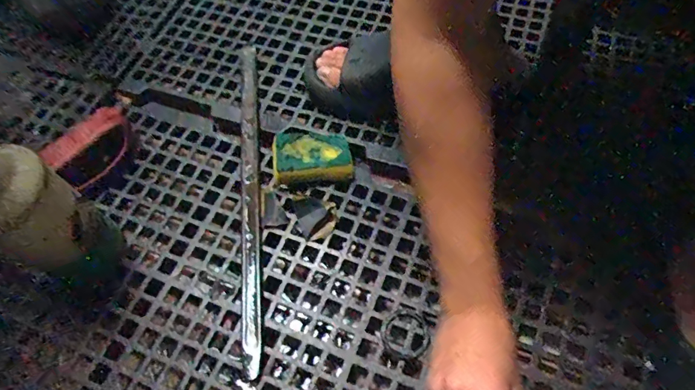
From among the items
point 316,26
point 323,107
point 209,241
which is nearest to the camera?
point 209,241

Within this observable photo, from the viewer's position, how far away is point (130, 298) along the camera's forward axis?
0.494 metres

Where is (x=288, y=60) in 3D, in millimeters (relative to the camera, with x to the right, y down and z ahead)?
(-89, -203, 672)

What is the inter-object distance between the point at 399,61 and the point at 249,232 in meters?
0.284

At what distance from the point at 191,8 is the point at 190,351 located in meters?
0.554

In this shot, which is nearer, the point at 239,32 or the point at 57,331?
the point at 57,331

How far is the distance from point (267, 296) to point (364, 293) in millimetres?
108

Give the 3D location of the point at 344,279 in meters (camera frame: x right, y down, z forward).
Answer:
(-0.004, 0.096, 0.502)

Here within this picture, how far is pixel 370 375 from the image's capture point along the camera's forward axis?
448mm

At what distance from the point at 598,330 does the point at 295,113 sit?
1.469ft

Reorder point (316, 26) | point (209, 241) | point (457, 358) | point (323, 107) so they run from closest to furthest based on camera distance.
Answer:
point (457, 358) < point (209, 241) < point (323, 107) < point (316, 26)

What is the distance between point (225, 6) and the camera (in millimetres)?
746

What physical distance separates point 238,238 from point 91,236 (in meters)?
0.170

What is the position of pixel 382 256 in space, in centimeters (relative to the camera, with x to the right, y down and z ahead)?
(4.0, 7.1, 51.2)

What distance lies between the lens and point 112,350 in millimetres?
469

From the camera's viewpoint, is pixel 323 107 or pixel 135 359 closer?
pixel 135 359

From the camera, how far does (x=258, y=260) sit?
515 mm

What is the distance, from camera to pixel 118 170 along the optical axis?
57.5cm

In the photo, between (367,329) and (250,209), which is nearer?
(367,329)

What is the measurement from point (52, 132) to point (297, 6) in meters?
0.418

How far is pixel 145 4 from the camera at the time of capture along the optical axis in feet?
2.356

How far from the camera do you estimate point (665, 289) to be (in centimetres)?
41.7

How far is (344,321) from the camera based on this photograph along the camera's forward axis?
1.572 feet
